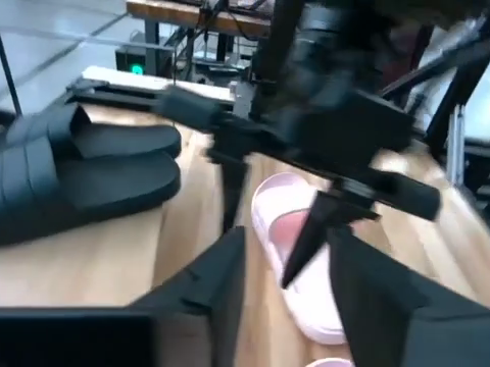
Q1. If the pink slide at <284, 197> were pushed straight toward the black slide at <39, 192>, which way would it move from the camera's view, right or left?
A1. left

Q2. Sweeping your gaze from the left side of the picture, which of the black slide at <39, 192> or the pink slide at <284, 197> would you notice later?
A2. the pink slide

